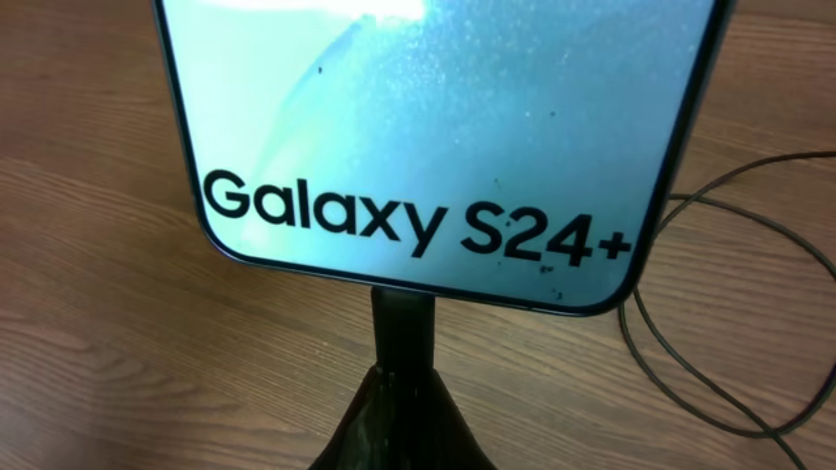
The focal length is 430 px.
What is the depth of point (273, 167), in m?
0.07
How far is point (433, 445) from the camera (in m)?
0.06
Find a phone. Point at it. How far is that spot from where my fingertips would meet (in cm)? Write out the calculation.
Where the fingertips would meet: pixel (413, 389), depth ≈ 9.5 cm
Phone: pixel (434, 141), depth ≈ 5.9 cm
Forward = object depth - fingertip depth = 5.9 - 9.5 = -3.6 cm
Right of the fingertips ≈ 0.3 cm
Down from the fingertips ≈ -4.8 cm
Straight-line distance = √(forward² + right² + down²) = √((-3.6)² + 0.3² + (-4.8)²) = 6.0 cm
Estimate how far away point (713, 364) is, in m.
0.36
